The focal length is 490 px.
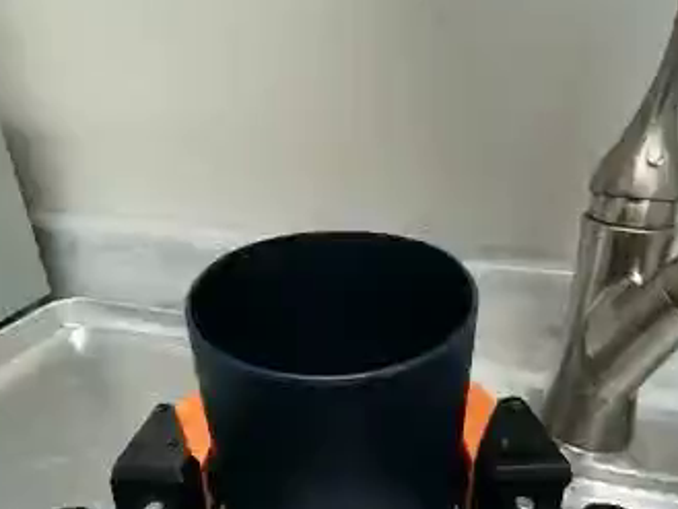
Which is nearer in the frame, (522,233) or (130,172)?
(522,233)

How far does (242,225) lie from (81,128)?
18.2 cm

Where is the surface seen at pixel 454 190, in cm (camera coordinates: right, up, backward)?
(9.2, 5.0, -40.1)

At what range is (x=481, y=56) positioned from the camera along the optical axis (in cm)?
36.4

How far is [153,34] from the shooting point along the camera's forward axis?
42.8 centimetres

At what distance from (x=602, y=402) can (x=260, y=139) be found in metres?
0.33

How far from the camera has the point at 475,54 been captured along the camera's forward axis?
1.198 ft

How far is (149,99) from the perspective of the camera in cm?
45.0

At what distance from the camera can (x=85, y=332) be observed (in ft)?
1.57

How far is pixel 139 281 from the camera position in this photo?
19.39 inches

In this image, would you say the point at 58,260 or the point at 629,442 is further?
the point at 58,260

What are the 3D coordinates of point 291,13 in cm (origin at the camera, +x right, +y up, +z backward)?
(-3.6, 18.2, -39.2)

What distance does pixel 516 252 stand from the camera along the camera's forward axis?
0.40 metres

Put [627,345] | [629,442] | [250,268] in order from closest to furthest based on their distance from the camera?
1. [250,268]
2. [627,345]
3. [629,442]

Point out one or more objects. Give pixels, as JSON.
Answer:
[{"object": "tall dark cylindrical cup", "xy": [334, 481]}]

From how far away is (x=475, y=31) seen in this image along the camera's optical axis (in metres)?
0.36

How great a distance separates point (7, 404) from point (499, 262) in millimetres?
409

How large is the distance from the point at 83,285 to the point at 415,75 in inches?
15.22
